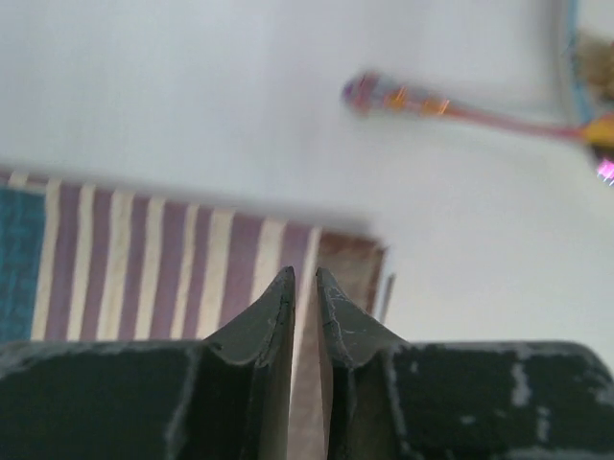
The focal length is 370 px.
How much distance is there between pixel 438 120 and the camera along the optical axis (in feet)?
0.634

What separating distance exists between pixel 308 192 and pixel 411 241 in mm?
60

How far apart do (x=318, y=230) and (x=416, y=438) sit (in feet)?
0.546

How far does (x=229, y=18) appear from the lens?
0.628 ft

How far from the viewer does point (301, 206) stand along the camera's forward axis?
7.73 inches

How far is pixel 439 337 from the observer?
7.87 inches

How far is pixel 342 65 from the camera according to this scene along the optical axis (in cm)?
19.2

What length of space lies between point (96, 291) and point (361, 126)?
0.167m

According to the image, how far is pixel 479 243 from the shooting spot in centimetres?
19.7

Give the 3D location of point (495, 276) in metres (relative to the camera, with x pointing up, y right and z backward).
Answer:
(-0.024, 0.099, -0.197)

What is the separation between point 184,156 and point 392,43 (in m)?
0.123

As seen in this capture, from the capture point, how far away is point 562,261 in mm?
197

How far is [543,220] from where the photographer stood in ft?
0.641

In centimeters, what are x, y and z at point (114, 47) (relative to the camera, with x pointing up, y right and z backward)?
(9.6, -10.2, -19.3)

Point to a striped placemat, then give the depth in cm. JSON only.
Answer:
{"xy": [144, 259], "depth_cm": 19.8}
